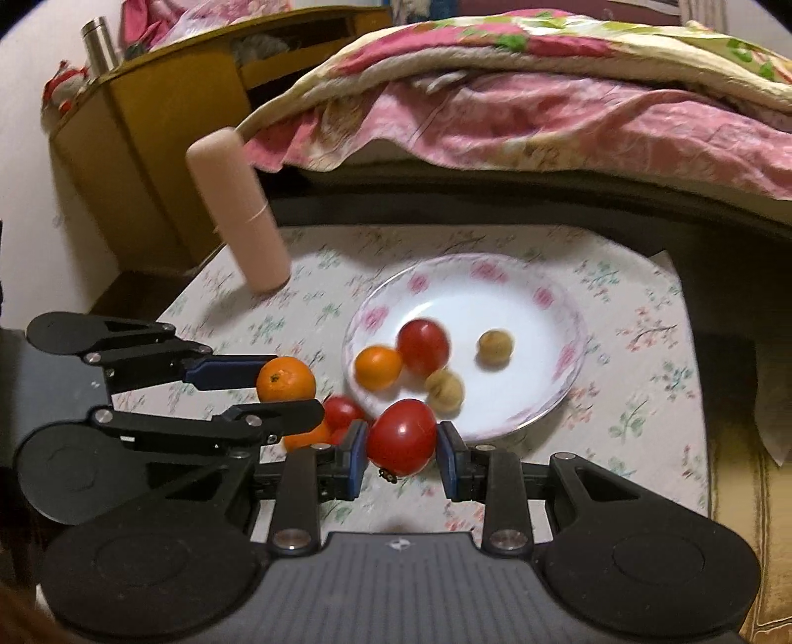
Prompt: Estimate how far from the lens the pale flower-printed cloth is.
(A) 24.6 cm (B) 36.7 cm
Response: A

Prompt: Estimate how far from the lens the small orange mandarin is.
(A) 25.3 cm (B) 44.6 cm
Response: A

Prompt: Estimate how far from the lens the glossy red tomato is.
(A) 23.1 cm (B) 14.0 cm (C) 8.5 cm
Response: B

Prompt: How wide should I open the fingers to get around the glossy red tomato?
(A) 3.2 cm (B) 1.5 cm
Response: A

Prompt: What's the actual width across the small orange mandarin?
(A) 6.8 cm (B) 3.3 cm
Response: B

